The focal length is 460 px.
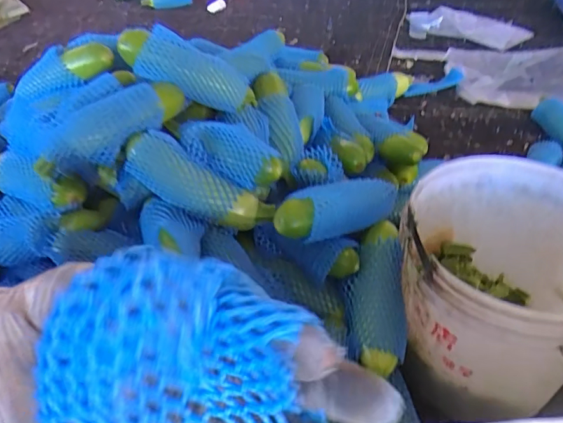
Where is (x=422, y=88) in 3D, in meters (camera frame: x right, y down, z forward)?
(0.379, -0.329, 1.242)

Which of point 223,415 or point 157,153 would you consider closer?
point 223,415

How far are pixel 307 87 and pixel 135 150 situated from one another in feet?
1.405

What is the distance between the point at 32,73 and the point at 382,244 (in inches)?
25.05

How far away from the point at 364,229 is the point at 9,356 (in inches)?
19.65

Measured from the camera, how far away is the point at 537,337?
43.5 centimetres

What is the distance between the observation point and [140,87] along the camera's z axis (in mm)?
629

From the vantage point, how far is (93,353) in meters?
0.152

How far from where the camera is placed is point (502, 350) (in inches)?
18.47

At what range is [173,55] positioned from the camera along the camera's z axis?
64.4 cm

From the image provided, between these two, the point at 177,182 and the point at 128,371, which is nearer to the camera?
the point at 128,371

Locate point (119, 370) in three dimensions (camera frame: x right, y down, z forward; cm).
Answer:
(-5.4, 5.3, 15.6)

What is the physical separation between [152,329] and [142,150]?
473 millimetres

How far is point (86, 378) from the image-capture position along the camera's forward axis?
15.5cm

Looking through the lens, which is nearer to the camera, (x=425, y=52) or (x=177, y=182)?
(x=177, y=182)

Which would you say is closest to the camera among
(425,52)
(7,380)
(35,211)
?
(7,380)

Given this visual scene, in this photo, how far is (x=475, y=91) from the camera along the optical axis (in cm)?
123.2

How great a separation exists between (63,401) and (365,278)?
47.2cm

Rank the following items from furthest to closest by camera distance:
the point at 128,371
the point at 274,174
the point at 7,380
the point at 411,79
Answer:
1. the point at 411,79
2. the point at 274,174
3. the point at 7,380
4. the point at 128,371

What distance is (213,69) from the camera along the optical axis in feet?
2.233

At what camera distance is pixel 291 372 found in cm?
14.4

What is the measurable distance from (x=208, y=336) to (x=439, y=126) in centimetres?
106.2

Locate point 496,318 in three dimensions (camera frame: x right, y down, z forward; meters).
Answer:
(0.204, 0.101, 0.440)
